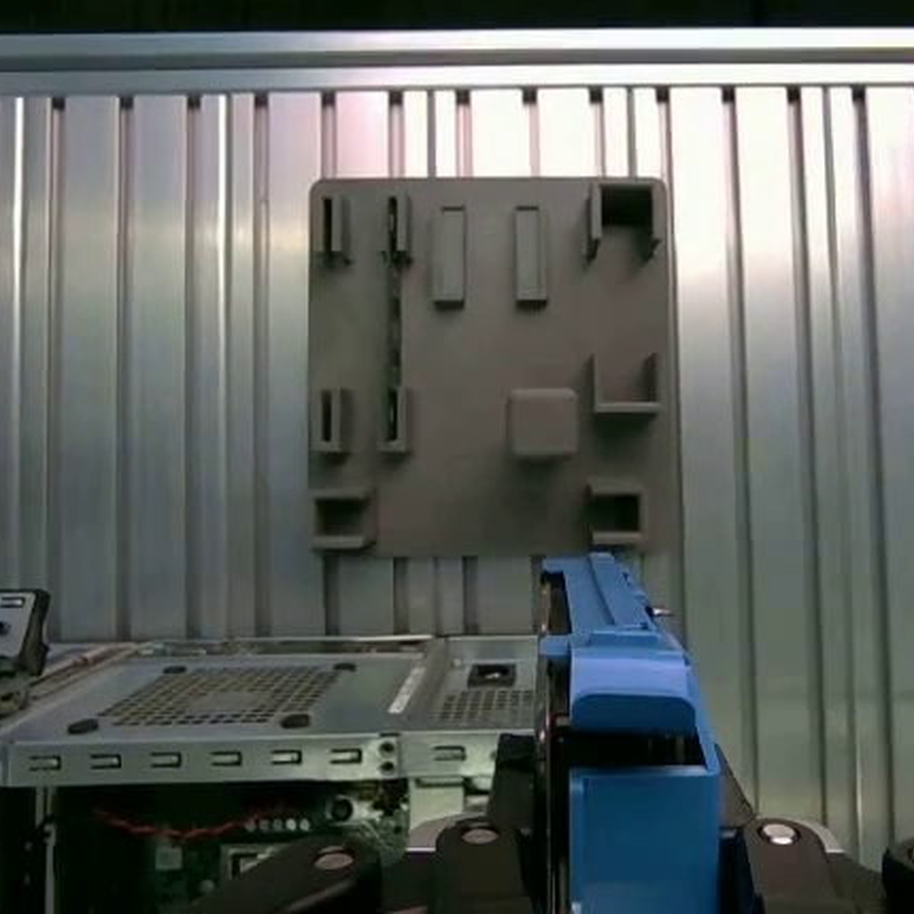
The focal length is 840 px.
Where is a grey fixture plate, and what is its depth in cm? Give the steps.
Position in the image: (551, 302)
Edge pixels: (492, 179), (492, 553)
Span in the image = 553 - 179 = 374 px
Actual span ≈ 21.4 cm
Distance = focal length * actual span / span in the image = 840 * 21.4 / 374 = 48.1 cm
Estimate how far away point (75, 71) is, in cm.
49.1
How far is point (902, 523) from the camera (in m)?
0.494
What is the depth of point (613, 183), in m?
0.455
